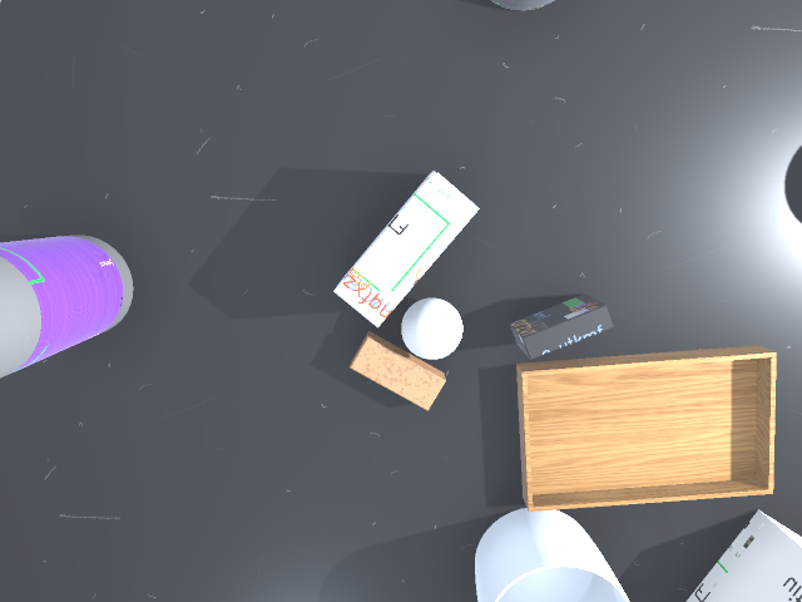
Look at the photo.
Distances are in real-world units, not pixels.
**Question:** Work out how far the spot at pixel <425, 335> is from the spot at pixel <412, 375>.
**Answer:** 3.8 cm

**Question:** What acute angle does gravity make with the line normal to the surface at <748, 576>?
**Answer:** 90 degrees

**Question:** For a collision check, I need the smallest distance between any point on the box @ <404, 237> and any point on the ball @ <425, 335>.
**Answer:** 1.2 cm

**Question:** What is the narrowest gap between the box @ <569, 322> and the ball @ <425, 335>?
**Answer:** 3.4 cm

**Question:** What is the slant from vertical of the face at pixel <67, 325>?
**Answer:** 0 degrees

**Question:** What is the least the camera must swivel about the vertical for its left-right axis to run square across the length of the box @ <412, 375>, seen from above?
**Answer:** 60 degrees

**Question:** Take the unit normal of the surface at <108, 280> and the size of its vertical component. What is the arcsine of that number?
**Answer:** 0 degrees

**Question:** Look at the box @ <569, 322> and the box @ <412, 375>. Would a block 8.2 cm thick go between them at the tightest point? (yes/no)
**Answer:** no

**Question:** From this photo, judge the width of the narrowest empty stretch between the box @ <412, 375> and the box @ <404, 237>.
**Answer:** 1.7 cm

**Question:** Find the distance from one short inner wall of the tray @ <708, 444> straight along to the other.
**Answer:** 16.0 cm

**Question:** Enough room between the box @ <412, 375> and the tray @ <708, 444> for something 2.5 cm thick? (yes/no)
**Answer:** yes

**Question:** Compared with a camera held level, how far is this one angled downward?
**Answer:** 81 degrees

